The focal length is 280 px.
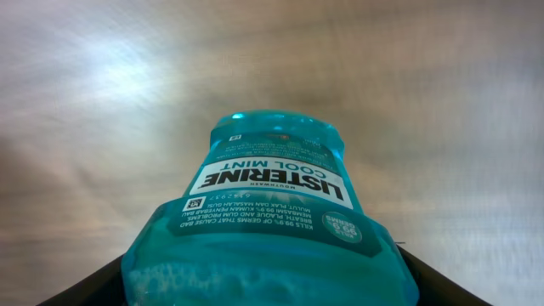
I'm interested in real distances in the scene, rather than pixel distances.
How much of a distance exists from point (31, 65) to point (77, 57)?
0.142 feet

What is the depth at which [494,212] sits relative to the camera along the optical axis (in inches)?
8.71

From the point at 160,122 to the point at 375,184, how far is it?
0.184 m

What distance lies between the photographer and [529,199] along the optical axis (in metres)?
0.215

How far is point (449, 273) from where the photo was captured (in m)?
0.243

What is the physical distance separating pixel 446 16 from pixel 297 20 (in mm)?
99

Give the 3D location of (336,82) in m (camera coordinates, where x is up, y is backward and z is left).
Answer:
(0.052, -0.204, -0.049)

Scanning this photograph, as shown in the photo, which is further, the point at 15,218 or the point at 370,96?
the point at 15,218

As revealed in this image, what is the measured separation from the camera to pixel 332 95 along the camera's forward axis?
0.678 ft

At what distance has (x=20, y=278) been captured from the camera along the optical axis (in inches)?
11.91

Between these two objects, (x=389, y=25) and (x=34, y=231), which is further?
(x=34, y=231)

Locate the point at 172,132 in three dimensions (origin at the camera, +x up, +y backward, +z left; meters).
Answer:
(0.017, -0.230, 0.081)

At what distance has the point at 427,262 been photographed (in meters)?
0.242

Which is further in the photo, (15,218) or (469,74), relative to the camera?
(15,218)

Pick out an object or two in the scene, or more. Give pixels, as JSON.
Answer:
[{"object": "mouthwash bottle", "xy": [268, 229]}]

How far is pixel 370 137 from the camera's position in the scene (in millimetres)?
213

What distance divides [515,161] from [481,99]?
5.7 cm

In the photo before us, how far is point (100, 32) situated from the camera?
211mm
